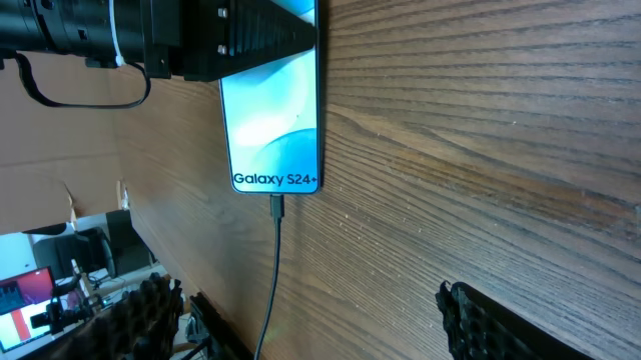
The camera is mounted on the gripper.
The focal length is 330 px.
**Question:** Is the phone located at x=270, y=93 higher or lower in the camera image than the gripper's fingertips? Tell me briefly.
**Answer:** In the camera image, the phone located at x=270, y=93 appears higher than the gripper's fingertips.

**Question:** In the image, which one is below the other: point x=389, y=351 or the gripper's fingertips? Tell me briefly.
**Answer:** Point x=389, y=351 appears below the gripper's fingertips in the image.

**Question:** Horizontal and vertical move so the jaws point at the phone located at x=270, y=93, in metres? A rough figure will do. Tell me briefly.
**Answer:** Shift 0.04 m to the left and 0.03 m up.

